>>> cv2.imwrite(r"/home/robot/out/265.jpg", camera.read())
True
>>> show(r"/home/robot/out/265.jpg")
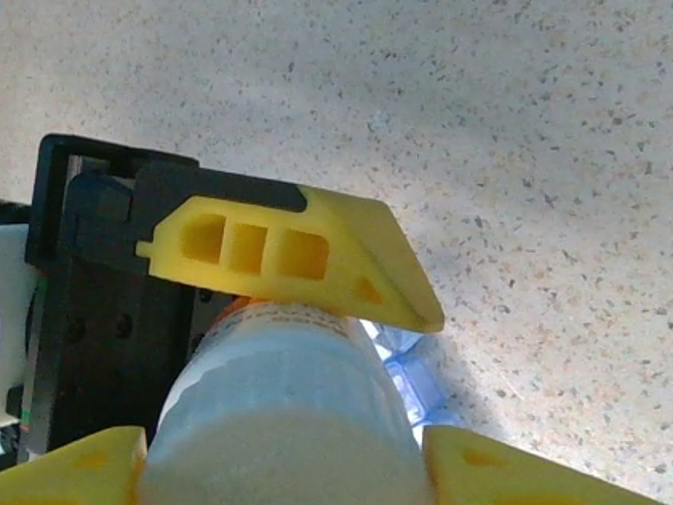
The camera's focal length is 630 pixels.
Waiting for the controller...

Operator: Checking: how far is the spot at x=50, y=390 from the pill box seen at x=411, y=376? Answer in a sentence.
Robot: The direct distance between the spot at x=50, y=390 and the pill box seen at x=411, y=376 works out to 0.183 m.
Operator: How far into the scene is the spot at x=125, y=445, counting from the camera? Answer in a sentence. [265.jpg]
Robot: From the lens, the spot at x=125, y=445 is about 0.082 m away.
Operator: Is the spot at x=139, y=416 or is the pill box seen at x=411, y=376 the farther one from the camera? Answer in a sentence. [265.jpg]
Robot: Given the spot at x=139, y=416 and the pill box seen at x=411, y=376, the farther one from the lens is the pill box seen at x=411, y=376.
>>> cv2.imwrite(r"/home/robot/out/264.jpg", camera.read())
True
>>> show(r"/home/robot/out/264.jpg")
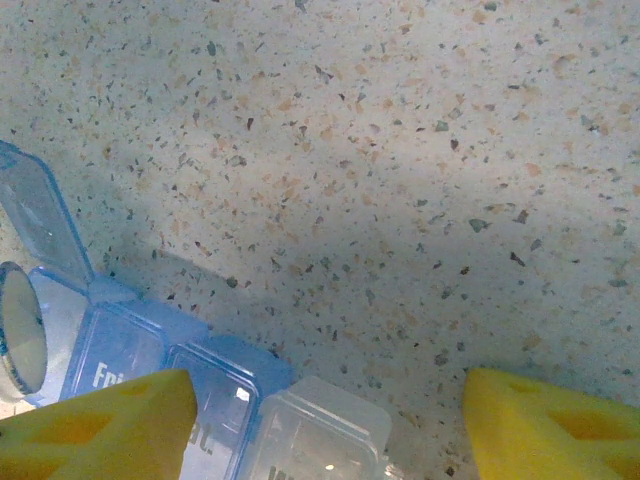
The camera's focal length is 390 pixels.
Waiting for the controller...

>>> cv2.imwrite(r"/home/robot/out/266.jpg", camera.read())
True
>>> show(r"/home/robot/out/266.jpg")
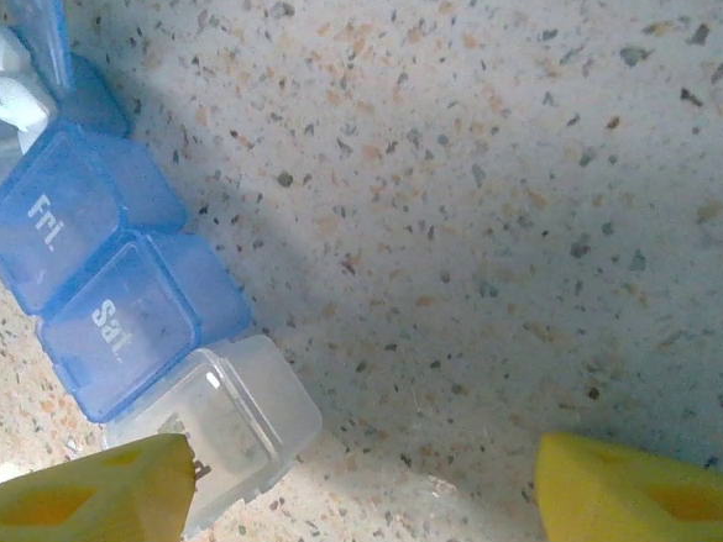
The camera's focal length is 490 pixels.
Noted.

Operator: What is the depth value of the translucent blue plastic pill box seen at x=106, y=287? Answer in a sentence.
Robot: The translucent blue plastic pill box seen at x=106, y=287 sits 0.101 m from the camera.
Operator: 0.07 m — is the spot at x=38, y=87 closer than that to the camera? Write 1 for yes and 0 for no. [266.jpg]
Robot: 0
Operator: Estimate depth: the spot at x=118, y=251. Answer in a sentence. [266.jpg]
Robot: Seen from the camera, the spot at x=118, y=251 lies at a depth of 0.099 m.
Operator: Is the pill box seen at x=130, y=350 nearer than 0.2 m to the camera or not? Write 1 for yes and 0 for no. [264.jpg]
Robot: 1
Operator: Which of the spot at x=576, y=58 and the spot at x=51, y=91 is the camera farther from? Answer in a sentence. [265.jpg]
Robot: Comparing the spot at x=576, y=58 with the spot at x=51, y=91, the object at greater depth is the spot at x=51, y=91.
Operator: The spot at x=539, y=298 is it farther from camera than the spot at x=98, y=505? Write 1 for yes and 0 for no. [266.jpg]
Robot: 1
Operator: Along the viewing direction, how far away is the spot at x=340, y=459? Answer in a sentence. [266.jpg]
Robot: Relative to the camera, the spot at x=340, y=459 sits at a depth of 0.109 m.
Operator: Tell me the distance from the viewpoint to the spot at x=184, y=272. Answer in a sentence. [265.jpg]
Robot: The camera sees the spot at x=184, y=272 at a depth of 0.135 m.
